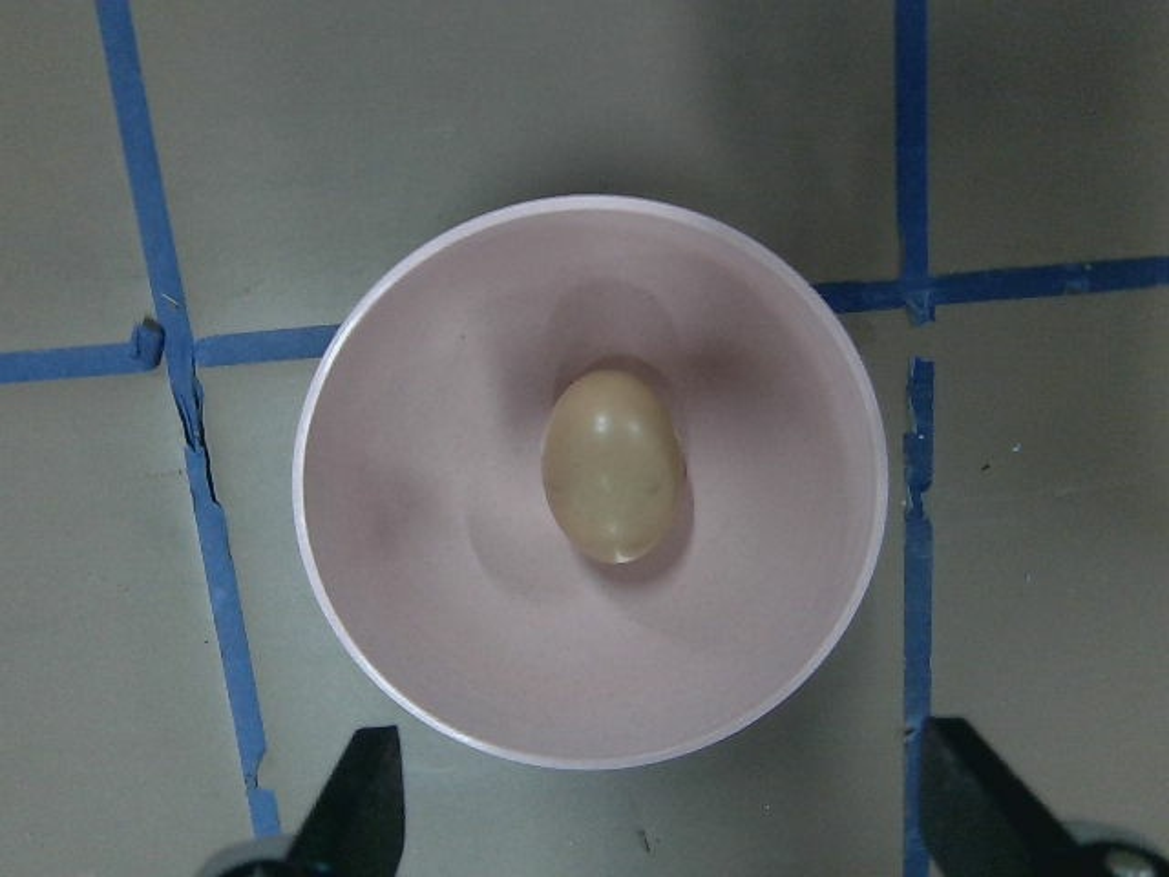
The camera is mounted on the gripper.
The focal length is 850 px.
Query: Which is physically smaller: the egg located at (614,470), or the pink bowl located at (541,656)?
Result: the egg
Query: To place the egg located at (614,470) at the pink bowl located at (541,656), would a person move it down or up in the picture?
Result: down
